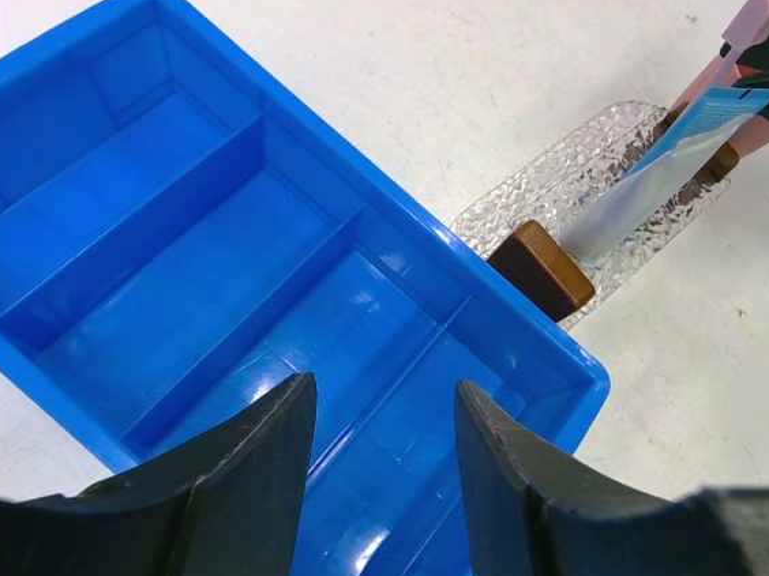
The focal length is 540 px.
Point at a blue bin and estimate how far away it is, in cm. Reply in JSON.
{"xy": [183, 244], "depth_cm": 34.1}
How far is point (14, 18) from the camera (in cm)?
36.2
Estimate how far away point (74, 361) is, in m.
0.306
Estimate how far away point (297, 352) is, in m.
0.340
